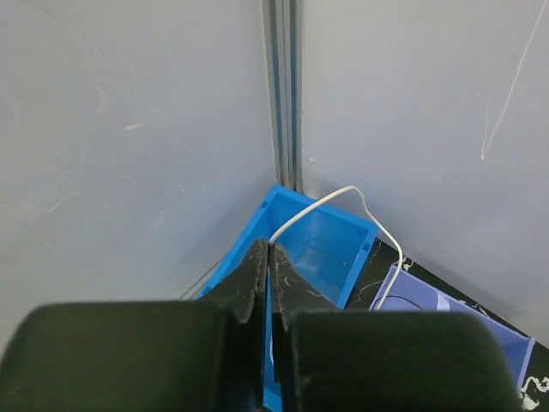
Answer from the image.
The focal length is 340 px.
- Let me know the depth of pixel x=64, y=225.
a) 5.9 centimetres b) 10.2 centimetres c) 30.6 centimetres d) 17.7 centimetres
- c
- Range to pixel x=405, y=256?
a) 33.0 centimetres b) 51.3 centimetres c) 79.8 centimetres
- b
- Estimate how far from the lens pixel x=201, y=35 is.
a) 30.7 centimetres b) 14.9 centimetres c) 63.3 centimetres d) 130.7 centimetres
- a
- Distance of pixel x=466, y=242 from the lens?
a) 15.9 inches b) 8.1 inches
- a
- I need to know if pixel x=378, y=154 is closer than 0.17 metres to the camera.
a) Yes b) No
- b
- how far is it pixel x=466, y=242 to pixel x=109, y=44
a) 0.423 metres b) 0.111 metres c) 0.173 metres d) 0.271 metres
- a
